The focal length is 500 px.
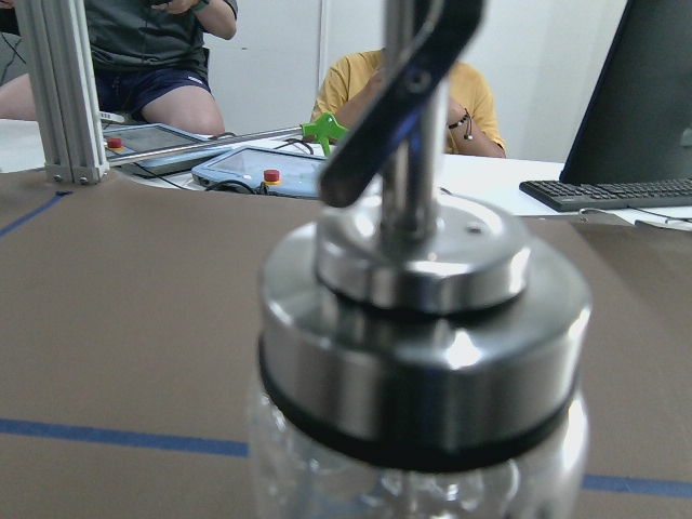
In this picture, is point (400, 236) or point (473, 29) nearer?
point (473, 29)

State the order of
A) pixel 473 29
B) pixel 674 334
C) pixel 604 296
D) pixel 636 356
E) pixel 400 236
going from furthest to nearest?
1. pixel 604 296
2. pixel 674 334
3. pixel 636 356
4. pixel 400 236
5. pixel 473 29

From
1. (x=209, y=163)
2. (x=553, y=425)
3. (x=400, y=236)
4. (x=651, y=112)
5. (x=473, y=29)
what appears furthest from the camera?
(x=209, y=163)

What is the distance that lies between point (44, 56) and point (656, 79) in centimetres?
72.0

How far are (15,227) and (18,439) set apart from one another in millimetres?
312

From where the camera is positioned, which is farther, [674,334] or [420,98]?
[674,334]

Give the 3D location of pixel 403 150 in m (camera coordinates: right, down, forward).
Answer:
(0.017, -0.033, 0.152)

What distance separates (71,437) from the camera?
10.96 inches

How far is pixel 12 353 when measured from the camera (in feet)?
1.108

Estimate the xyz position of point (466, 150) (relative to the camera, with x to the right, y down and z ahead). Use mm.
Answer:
(323, -290, 1354)

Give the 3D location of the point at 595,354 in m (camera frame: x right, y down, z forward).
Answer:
(0.191, 0.074, 0.385)

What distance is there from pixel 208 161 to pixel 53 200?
0.437 m

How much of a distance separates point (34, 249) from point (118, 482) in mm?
305

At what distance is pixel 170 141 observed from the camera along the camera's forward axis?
111.2 centimetres

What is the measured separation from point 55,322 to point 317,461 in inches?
11.31

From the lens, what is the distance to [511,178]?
113.9 cm

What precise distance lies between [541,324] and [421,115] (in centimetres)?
7.8

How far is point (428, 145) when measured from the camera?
151mm

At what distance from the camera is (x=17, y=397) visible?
0.302 m

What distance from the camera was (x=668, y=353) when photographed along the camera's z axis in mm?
394

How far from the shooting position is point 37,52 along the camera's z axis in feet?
1.793

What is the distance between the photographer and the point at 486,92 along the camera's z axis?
144.9 centimetres

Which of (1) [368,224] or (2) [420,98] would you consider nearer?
(2) [420,98]
